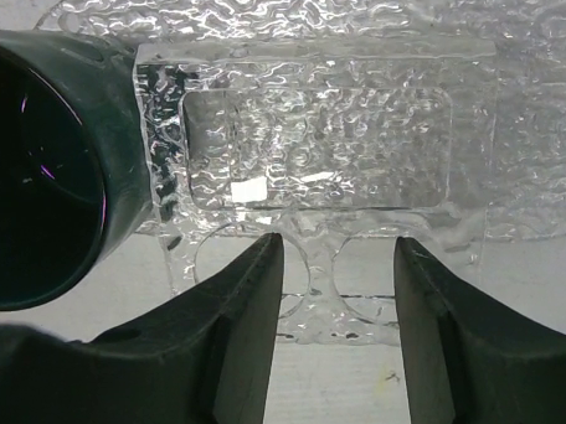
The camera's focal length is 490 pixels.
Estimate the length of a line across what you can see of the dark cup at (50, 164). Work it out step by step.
Physical size ≈ 8.8 cm
Opposite edges: (50, 32), (50, 299)
Size in the image = 299 - 32 = 267 px
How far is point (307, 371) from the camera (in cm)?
26.8
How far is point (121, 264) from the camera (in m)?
0.25
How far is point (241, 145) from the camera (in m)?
0.15
